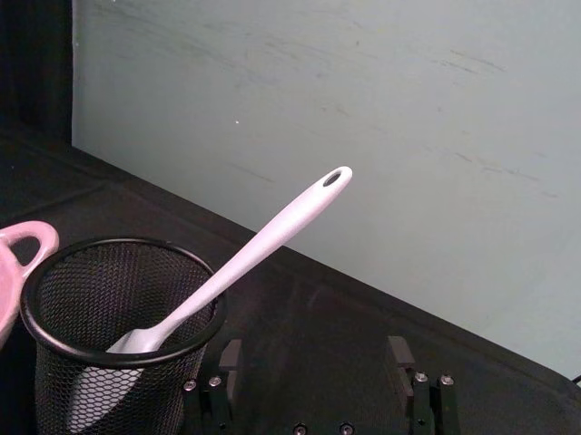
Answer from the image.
Is the distance from the camera to the point at x=285, y=323 greater than the distance to the point at x=445, y=18? Answer: no
Is the point at x=179, y=28 at less than 0.4 m from the camera? Answer: no
the depth at the point at x=103, y=64? (Unit: metres) Just the number. Answer: 0.797
